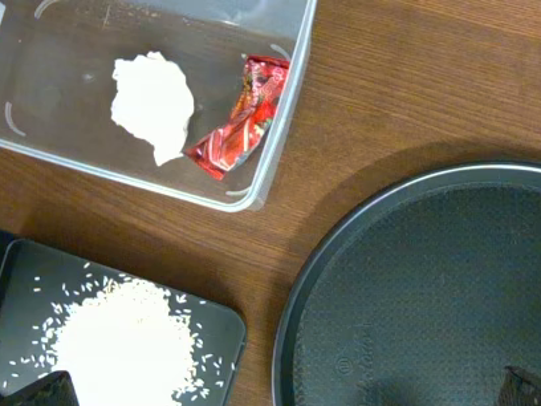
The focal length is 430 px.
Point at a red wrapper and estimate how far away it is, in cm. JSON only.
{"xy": [219, 153], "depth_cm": 37.7}
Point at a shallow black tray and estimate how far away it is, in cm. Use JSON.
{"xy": [455, 279], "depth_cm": 37.2}
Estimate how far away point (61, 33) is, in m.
0.435
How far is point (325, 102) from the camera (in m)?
0.400
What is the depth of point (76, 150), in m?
0.424
